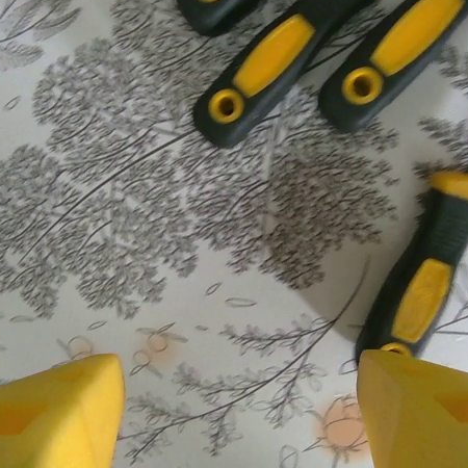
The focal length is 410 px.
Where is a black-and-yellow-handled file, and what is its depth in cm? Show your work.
Pixel: (264, 72)
Edges: (269, 25), (308, 64)
Size in pixels = √((308 − 269)² + (64 − 25)²) = 55 px
Real size ≈ 1.4 cm
Depth = focal length × real size ÷ size in pixels = 410 × 1.4 ÷ 55 = 10.4 cm
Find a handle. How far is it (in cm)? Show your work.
Pixel: (407, 41)
Edges: (390, 13), (434, 56)
Size in pixels = √((434 − 390)² + (56 − 13)²) = 62 px
Real size ≈ 1.4 cm
Depth = focal length × real size ÷ size in pixels = 410 × 1.4 ÷ 62 = 9.3 cm
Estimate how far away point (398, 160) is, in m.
0.111
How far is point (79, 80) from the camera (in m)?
0.127
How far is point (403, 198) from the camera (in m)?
0.113
